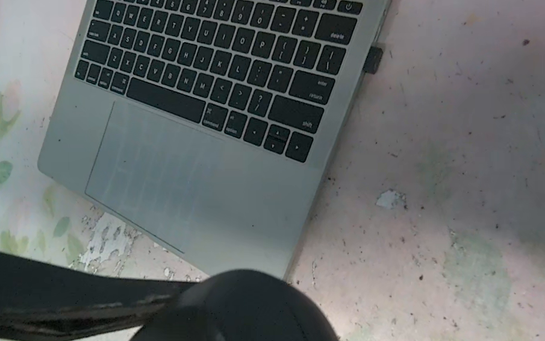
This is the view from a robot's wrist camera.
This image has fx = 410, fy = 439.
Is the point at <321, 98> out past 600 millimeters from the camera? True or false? False.
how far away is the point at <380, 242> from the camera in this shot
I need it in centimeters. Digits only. 24.2
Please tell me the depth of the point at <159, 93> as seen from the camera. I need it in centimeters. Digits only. 35.8
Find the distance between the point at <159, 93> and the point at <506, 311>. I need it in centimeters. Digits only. 29.6
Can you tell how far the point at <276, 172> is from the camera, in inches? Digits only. 11.2
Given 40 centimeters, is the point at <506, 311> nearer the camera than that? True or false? True.
